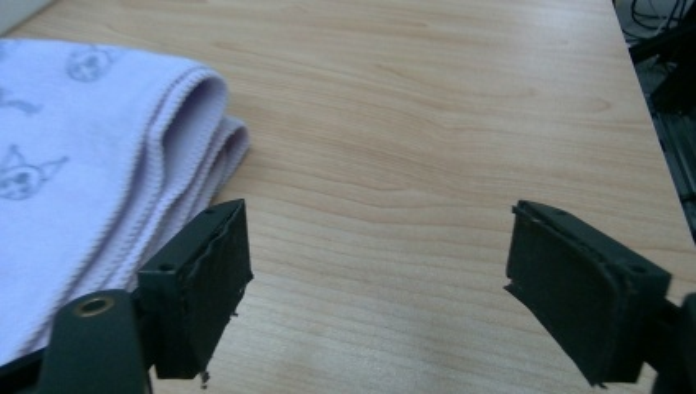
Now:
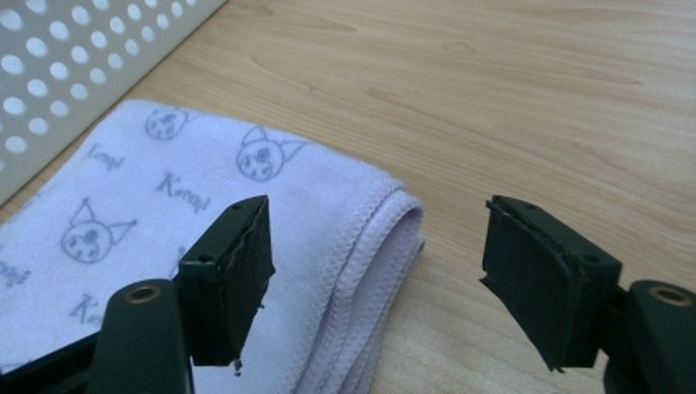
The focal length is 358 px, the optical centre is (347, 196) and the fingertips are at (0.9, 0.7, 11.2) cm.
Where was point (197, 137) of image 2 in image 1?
[28, 55]
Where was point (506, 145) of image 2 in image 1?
[326, 70]
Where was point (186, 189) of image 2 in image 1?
[18, 99]
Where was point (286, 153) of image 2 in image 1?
[112, 57]
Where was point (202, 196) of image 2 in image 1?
[34, 102]
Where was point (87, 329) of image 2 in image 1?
out of view
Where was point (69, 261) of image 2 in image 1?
out of view
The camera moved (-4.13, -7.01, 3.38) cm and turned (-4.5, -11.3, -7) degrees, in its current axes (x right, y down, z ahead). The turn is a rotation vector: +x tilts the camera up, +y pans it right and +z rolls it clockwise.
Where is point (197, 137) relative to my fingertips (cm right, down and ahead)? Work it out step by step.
Same point in image 1: (28, 55)
Lens distortion: small
Corrected for the turn = (28, 55) rotated by (4.5, 11.3, 7) degrees = (147, 12)
Shift in y = 12 − 137 = -125 px
Pixels from centre = 12 − 196 = -184 px
Depth = (focal length × move down − pixels from centre × move ahead) ÷ shift = (358 × (-7.01) − (-184) × 3.38) ÷ (-125) = (-2509.58 − (-621.92)) ÷ (-125) = -1887.66 ÷ (-125) = 15.1 cm
Right of the camera = (x − centre x) × depth ÷ focal length = (197 − 347) × 15.1 ÷ 358 = -6.3 cm
Down from the camera = (y − centre y) × depth ÷ focal length = (137 − 196) × 15.1 ÷ 358 = -2.5 cm
Offset = (right, down, depth) − fingertips = (-6.3, -2.5, 15.1) − (0.9, 0.7, 11.2) = (-7.2, -3.2, 3.9) cm
Between the fingers? no
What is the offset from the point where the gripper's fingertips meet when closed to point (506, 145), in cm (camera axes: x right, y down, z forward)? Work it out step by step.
Same point in image 1: (326, 70)
Lens distortion: small
Corrected for the turn = (326, 70) rotated by (4.5, 11.3, 7) degrees = (415, 38)
Shift in y = 38 − 145 = -107 px
Pixels from centre = 38 − 196 = -158 px
Depth = (focal length × move down − pixels from centre × move ahead) ÷ shift = (358 × (-7.01) − (-158) × 3.38) ÷ (-107) = (-2509.58 − (-534.04)) ÷ (-107) = -1975.54 ÷ (-107) = 18.5 cm
Right of the camera = (x − centre x) × depth ÷ focal length = (506 − 347) × 18.5 ÷ 358 = 8.2 cm
Down from the camera = (y − centre y) × depth ÷ focal length = (145 − 196) × 18.5 ÷ 358 = -2.6 cm
Offset = (right, down, depth) − fingertips = (8.2, -2.6, 18.5) − (0.9, 0.7, 11.2) = (7.3, -3.3, 7.3) cm
Between the fingers? no
